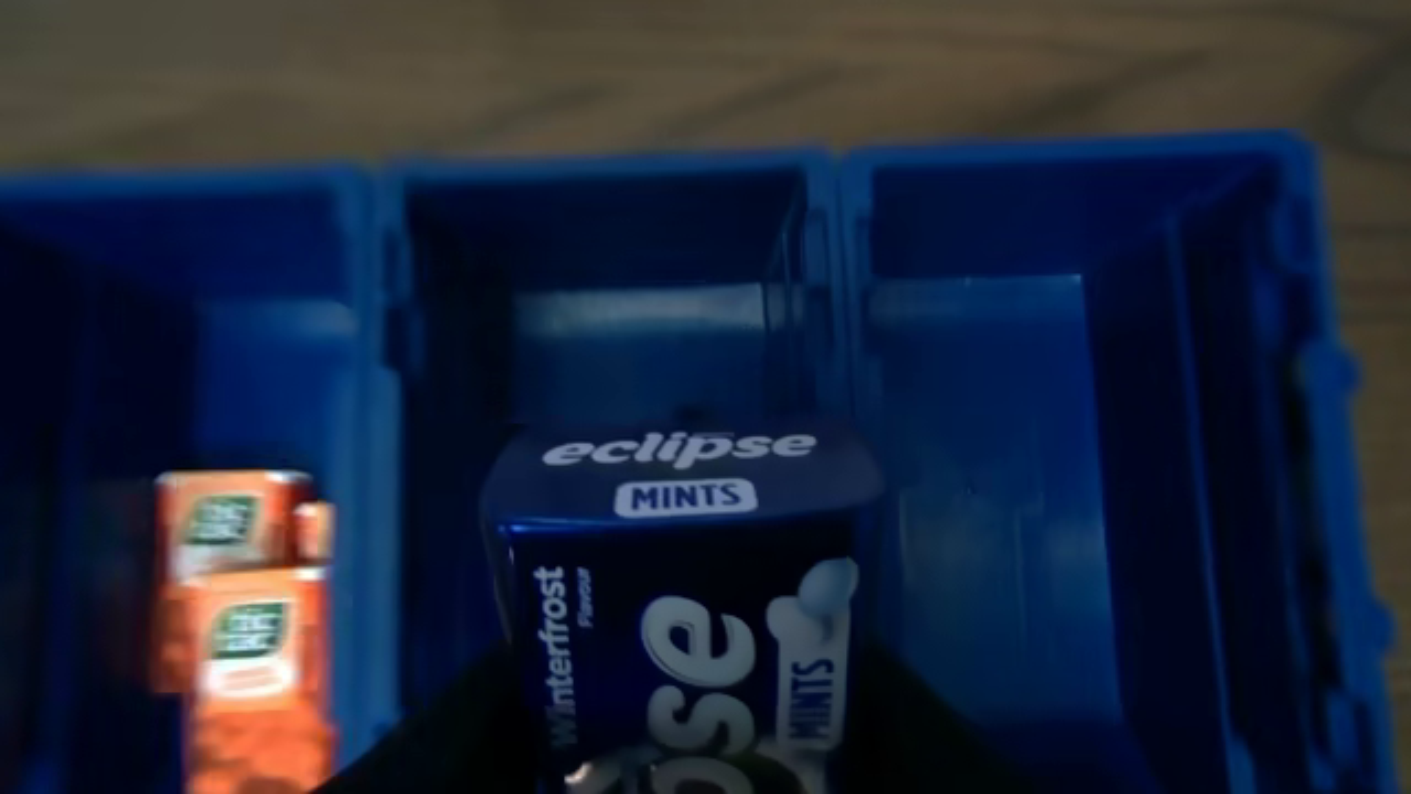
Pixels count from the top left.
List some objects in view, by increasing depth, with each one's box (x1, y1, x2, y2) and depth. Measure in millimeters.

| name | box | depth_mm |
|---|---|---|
| orange tic tac box | [187, 567, 335, 794] | 191 |
| orange tic tac box | [152, 470, 311, 693] | 206 |
| blue plastic bin | [0, 135, 1396, 794] | 223 |

